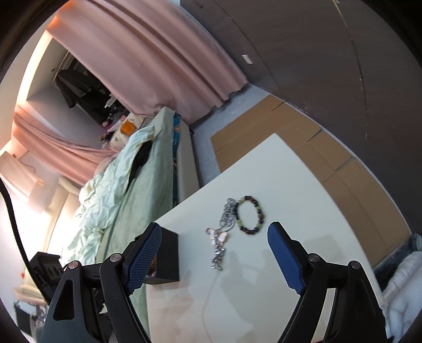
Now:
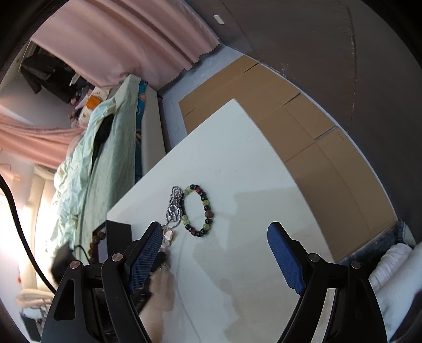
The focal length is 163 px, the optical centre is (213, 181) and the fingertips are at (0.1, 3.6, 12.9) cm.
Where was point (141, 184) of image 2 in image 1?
[192, 199]
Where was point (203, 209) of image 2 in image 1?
[256, 213]
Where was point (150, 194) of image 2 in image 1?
[203, 207]
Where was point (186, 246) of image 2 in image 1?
[236, 245]
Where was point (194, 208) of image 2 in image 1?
[247, 214]
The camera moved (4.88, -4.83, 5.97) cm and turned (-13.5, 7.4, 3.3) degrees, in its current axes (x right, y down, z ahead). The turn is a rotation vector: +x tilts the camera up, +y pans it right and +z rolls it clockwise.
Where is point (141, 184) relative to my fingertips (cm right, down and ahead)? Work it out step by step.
Match in image 1: (192, 199)
Lens distortion: too large to triangulate
Depth by eye ≈ 31.0 cm
Right of the camera ≈ -14.6 cm
Down from the camera ≈ 0.5 cm
From the fingertips = (right, down, depth) − fingertips = (-14.6, 0.5, 31.0) − (0.1, 3.6, 12.9) = (-14.7, -3.1, 18.1) cm
Would the fingertips close on that exact spot? no
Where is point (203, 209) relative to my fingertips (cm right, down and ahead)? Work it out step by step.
Match in image 1: (256, 213)
Lens distortion: small
Without the rotation = (256, 213) rotated by (13.5, -7.4, -3.3) degrees = (234, 172)
Disparity in y = 172 − 209 = -37 px
Pixels from centre = 172 − 181 = -9 px
Depth = (focal length × move down − pixels from centre × move ahead) / disparity = (163 × (-4.83) − (-9) × 5.97) / (-37) = (-787.29 − (-53.73)) / (-37) = -733.56 / (-37) = 19.8 cm
Right of the camera = (x − centre x) × depth / focal length = (203 − 213) × 19.8 / 163 = -1.2 cm
Down from the camera = (y − centre y) × depth / focal length = (209 − 181) × 19.8 / 163 = 3.4 cm
From the fingertips = (right, down, depth) − fingertips = (-1.2, 3.4, 19.8) − (0.1, 3.6, 12.9) = (-1.3, -0.2, 6.9) cm
Would the fingertips close on that exact spot? no
